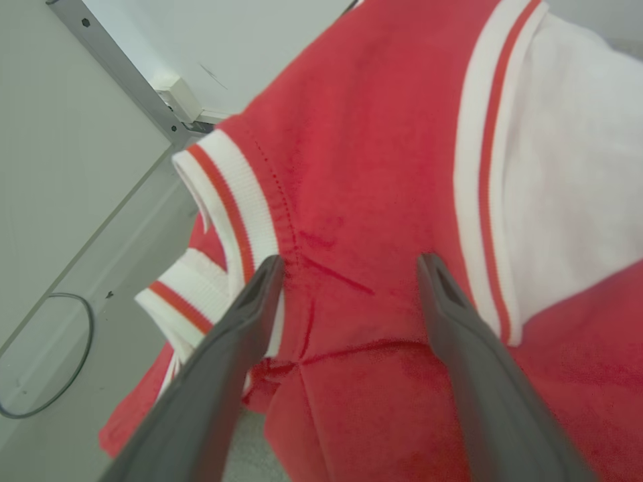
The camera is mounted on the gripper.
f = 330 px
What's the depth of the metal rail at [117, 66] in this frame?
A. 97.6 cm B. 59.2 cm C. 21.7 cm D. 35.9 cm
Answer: B
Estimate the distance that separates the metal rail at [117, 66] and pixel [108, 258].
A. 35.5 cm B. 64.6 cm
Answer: A
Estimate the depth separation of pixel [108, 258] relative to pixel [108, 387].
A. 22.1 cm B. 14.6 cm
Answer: B
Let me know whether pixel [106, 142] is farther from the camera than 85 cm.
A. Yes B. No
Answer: B
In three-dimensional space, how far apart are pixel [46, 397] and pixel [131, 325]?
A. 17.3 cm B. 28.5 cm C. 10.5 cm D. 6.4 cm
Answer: A
